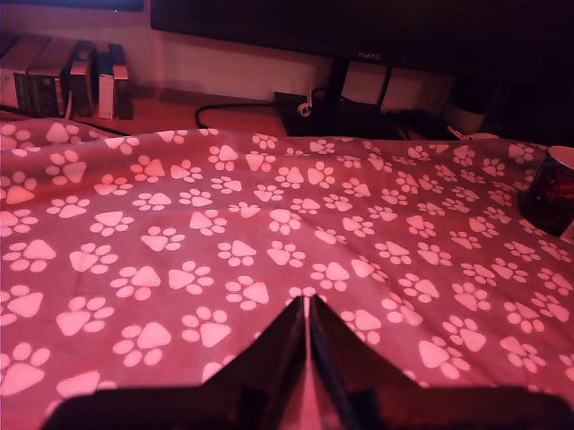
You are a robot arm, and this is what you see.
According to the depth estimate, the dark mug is 17.8 inches from the camera.
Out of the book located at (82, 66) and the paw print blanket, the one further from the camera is the book.
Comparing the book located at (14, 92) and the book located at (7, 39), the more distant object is the book located at (7, 39).
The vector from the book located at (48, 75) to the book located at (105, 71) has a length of 2.6 inches.
